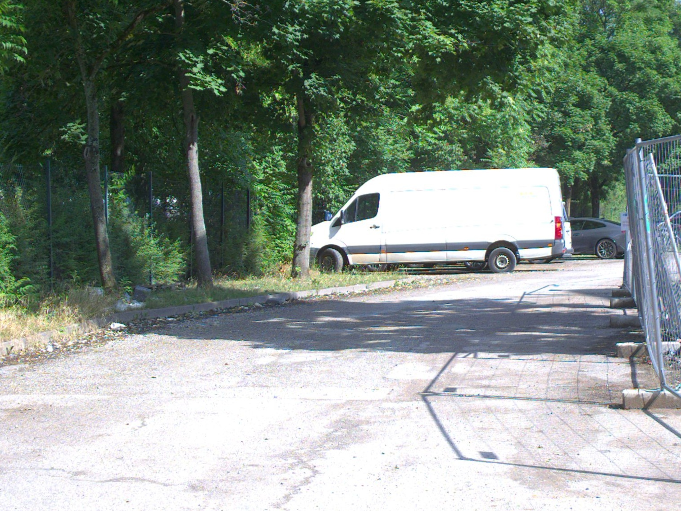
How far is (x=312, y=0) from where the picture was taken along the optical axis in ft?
83.1

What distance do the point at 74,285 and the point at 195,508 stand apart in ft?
44.0

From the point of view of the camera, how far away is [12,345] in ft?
52.3

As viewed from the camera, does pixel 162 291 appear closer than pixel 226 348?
No

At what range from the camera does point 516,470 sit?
924cm

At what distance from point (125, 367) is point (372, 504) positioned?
7236mm

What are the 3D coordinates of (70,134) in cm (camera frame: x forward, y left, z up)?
(2977, 519, 230)

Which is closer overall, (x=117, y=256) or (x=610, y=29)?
(x=117, y=256)

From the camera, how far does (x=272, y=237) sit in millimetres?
36373

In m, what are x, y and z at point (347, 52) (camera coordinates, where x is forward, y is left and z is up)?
(27.39, -0.12, 3.58)

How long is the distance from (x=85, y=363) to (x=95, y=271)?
613 centimetres

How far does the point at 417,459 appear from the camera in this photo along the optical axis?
973cm

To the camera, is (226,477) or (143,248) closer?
(226,477)

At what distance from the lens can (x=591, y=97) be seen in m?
63.1

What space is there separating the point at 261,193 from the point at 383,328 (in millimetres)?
17665

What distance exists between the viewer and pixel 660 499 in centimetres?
828

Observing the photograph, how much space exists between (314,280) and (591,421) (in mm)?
17373

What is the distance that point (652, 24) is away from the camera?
66320 mm

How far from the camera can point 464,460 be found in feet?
31.5

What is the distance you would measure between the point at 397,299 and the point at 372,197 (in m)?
15.2

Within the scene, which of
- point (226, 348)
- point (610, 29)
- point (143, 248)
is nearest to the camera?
point (226, 348)

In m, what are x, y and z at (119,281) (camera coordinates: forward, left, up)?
(24.16, 3.46, -0.41)

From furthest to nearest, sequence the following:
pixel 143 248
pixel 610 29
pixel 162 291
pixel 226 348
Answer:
pixel 610 29 > pixel 143 248 > pixel 162 291 > pixel 226 348
